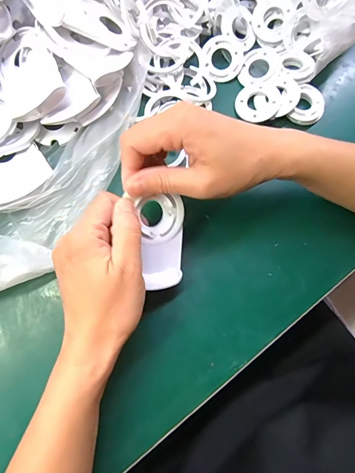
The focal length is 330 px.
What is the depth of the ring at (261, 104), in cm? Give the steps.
Opposite edges: (234, 104), (281, 104)
Physical size ≈ 4.8 cm
Size in pixels = 281 − 234 = 47 px
Depth = focal length × physical size ÷ size in pixels = 330 × 4.8 ÷ 47 = 33.7 cm
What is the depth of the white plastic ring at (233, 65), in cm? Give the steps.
Opposite edges: (222, 35), (222, 82)
Physical size ≈ 5.0 cm
Size in pixels = 82 − 35 = 47 px
Depth = focal length × physical size ÷ size in pixels = 330 × 5.0 ÷ 47 = 35.1 cm
